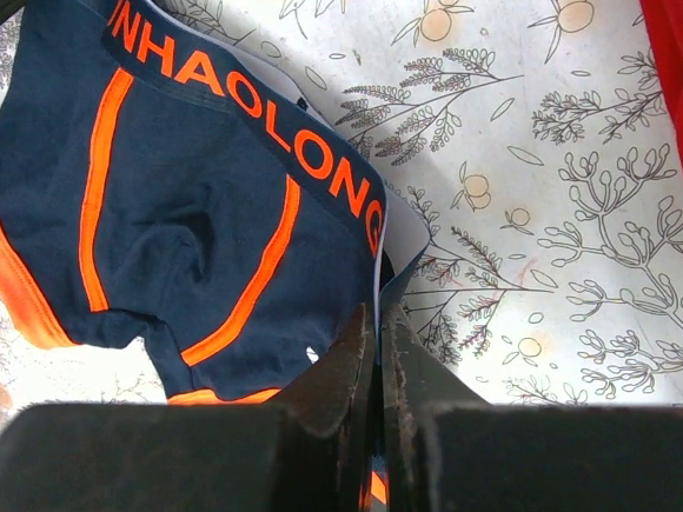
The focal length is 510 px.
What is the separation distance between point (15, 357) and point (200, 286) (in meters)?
0.26

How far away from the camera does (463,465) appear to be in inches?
1.23

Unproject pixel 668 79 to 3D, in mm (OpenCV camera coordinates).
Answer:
(98, -53, 144)

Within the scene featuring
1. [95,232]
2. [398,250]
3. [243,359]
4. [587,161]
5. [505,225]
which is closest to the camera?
[587,161]

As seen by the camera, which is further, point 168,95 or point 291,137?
point 168,95

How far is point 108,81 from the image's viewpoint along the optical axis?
26.8cm

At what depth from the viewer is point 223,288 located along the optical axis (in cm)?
27.4

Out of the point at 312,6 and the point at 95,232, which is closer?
the point at 312,6

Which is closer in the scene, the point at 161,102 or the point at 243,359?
the point at 161,102

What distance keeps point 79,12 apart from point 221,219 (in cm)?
12.4

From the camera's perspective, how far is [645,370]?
18.1 cm

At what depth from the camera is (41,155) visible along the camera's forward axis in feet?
1.00

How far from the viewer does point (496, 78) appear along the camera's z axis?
17.5cm

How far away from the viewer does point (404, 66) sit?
0.19m

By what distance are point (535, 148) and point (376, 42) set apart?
0.239 ft

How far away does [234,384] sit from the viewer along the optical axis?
0.945 ft

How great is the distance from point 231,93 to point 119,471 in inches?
7.68

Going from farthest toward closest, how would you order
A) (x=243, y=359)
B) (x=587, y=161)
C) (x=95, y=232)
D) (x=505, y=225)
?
(x=95, y=232) → (x=243, y=359) → (x=505, y=225) → (x=587, y=161)

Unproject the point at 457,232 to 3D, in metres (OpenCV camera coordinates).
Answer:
(0.047, -0.010, 0.202)

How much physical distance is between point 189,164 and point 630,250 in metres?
0.20

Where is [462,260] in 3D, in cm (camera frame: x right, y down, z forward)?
(5.0, 0.2, 20.5)

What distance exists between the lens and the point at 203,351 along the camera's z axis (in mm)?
295

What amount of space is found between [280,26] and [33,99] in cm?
17.0
